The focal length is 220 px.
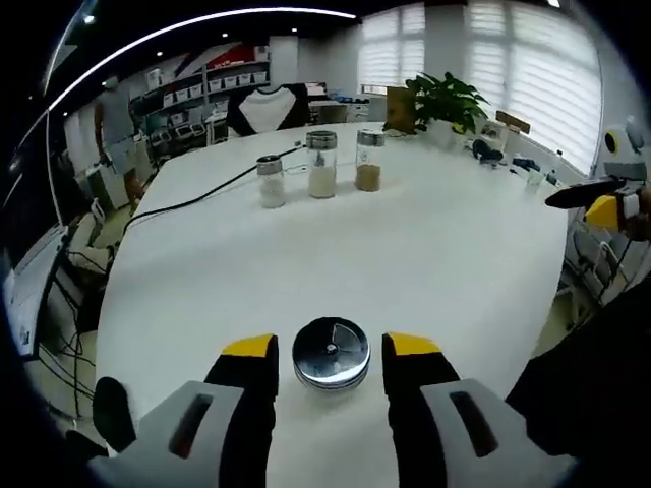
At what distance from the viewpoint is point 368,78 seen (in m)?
3.062

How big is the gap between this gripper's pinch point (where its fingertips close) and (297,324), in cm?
9.7

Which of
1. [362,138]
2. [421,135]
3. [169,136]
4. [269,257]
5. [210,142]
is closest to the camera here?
[269,257]

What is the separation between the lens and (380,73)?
274.5 cm

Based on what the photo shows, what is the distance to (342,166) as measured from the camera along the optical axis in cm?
54.1

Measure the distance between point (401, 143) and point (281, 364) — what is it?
855 mm

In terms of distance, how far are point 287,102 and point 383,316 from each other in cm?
115.4

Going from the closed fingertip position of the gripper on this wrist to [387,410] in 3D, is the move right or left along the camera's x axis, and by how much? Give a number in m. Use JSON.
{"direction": "right", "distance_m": 0.050}

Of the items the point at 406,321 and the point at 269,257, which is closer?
the point at 406,321

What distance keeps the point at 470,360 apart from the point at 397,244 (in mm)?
191

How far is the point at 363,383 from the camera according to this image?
160 mm

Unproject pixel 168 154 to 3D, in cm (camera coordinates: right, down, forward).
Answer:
(-333.1, -177.8, 311.2)

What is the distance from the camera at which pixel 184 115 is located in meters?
3.155

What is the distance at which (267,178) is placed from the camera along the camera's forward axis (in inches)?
13.34

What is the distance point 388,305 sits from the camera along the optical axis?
0.226m

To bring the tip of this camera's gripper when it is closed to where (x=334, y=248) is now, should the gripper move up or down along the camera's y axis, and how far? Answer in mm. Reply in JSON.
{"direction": "up", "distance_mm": 41}

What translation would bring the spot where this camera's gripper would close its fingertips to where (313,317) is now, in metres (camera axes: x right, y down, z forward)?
(-0.017, 0.029, 0.090)

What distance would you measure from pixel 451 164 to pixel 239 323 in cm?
75.1

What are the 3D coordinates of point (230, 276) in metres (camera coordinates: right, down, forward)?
(-0.133, 0.044, 0.254)

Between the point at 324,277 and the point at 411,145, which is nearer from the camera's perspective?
the point at 324,277

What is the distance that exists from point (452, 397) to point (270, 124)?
1.213 metres

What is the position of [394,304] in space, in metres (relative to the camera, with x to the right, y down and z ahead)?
(0.069, 0.071, 0.227)

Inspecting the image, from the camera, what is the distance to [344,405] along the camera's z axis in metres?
0.144

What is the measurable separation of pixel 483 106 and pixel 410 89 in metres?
1.711

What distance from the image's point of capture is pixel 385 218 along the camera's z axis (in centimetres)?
35.6

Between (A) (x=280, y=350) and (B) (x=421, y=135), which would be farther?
(B) (x=421, y=135)

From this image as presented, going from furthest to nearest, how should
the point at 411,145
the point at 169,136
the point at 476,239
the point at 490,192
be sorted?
the point at 169,136 > the point at 411,145 > the point at 490,192 > the point at 476,239
